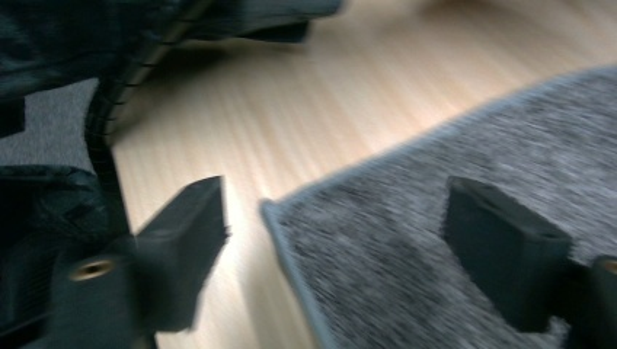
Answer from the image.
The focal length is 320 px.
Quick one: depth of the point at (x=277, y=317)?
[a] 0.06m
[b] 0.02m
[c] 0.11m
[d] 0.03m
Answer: c
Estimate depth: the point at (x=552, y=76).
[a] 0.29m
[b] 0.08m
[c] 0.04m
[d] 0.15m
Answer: d
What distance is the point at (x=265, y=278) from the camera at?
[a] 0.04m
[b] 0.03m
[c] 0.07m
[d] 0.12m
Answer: d
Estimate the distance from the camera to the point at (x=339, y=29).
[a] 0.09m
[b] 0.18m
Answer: b
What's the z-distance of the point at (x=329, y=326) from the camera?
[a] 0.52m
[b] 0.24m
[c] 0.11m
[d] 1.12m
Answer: c
